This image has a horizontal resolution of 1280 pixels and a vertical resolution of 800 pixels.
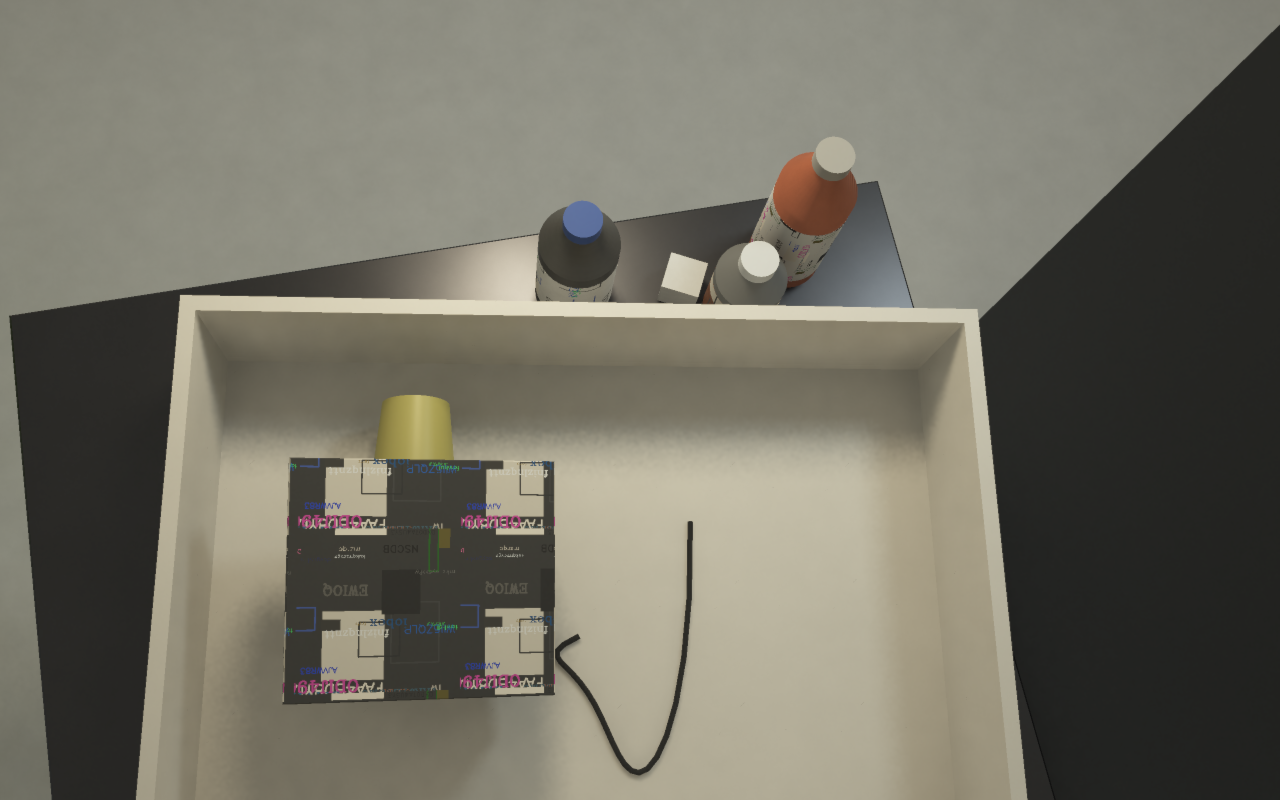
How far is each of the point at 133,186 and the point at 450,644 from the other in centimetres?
126.0

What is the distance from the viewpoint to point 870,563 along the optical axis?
1.052 meters

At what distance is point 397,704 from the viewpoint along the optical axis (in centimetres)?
98.2

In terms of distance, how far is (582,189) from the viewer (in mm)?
1956

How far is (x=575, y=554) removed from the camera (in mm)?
1029

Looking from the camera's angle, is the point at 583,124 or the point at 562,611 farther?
the point at 583,124

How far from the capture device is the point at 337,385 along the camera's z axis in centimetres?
104.9

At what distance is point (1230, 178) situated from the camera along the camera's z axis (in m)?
1.148

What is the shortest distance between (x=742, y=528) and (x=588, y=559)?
0.129 meters

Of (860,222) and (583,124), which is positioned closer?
(860,222)

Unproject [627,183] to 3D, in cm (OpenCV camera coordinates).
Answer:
(-1.9, -33.1, 196.7)

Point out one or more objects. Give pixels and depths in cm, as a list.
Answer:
- bottle (577, 255): 97.6 cm
- box (419, 580): 89.3 cm

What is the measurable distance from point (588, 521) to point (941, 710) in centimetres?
31.9

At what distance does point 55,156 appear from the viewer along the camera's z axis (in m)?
1.885

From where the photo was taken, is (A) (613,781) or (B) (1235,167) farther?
(B) (1235,167)

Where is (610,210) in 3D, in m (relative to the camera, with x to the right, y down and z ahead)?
(-0.045, -0.288, 1.951)

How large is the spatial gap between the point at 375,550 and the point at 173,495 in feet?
0.482

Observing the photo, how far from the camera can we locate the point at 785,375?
3.580 ft
